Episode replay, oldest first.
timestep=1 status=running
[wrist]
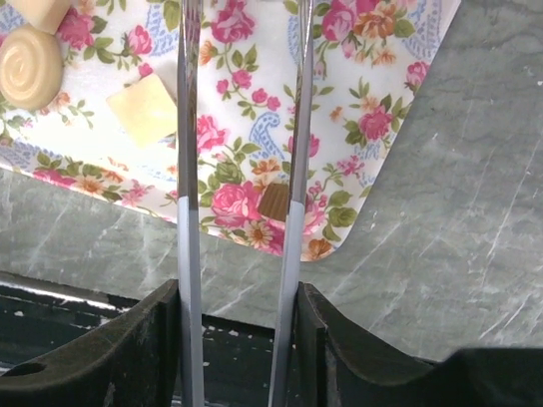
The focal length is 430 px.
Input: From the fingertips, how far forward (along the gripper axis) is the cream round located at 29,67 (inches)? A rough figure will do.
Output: I'd say 4 inches.
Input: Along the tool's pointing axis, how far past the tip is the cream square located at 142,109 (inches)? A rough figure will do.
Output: Around 4 inches to go.
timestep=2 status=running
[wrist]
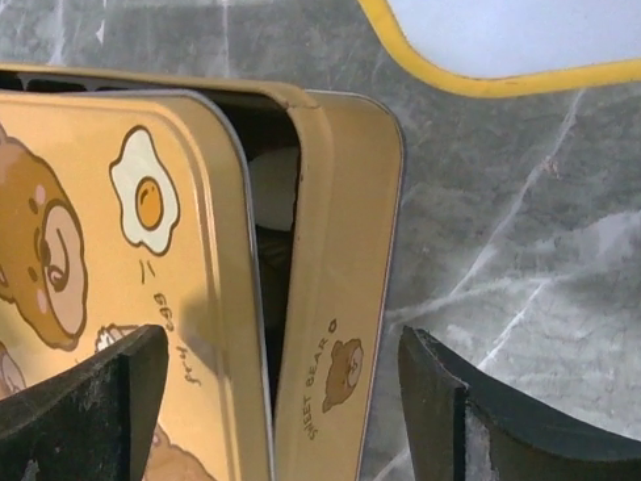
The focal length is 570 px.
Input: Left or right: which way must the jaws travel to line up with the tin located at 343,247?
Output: Going by the photo, right.
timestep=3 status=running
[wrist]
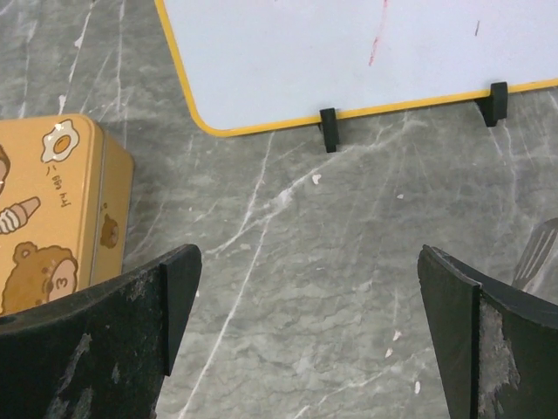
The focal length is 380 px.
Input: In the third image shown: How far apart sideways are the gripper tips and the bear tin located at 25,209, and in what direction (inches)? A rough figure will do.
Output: Something like 8 inches to the left.
